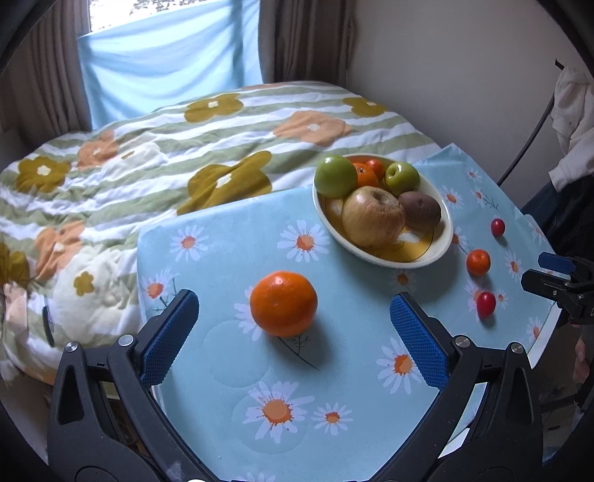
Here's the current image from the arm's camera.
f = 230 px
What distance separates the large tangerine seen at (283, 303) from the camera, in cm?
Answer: approximately 17.9 cm
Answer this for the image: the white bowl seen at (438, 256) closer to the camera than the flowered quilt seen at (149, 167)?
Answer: yes
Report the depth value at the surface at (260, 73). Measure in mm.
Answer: approximately 1245 mm
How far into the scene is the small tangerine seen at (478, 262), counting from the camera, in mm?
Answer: approximately 234 mm
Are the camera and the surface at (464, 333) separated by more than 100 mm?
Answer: yes
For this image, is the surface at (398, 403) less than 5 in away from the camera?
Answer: no
